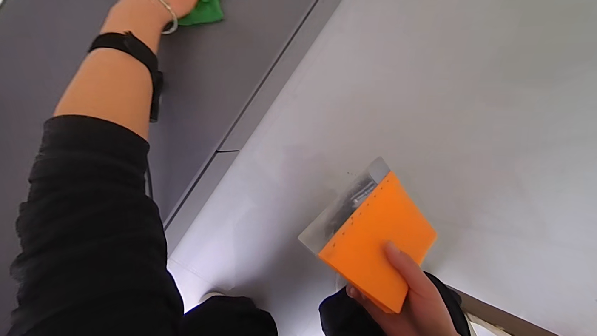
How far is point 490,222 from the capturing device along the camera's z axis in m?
1.240

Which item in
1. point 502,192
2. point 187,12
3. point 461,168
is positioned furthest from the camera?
point 461,168

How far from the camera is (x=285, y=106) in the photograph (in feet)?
2.164

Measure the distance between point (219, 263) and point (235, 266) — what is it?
45 millimetres

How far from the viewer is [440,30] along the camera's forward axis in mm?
868

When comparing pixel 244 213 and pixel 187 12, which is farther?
pixel 244 213

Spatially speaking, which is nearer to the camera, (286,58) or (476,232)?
(286,58)

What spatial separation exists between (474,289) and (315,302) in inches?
37.26

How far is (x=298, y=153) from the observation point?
2.321 ft

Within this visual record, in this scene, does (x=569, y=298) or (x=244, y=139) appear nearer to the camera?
(x=244, y=139)

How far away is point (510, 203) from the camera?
1.172m

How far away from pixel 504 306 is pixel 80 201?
1463 mm

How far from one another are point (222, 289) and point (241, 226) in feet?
0.559

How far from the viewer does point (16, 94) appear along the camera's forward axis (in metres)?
0.408

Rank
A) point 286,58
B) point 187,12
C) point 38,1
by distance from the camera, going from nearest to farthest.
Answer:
point 187,12, point 38,1, point 286,58

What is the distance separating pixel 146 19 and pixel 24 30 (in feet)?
0.822

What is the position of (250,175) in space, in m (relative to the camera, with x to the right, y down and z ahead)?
(-0.125, 0.019, 0.674)

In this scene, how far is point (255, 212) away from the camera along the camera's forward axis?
0.703m

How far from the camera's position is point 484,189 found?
1279 millimetres

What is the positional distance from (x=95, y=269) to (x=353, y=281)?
215 millimetres

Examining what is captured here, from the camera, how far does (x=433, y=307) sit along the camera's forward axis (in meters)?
0.259

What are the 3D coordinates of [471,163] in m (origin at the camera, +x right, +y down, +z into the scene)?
(0.874, -0.025, 1.309)

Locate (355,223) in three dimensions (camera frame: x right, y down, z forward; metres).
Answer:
(0.063, 0.061, 0.286)
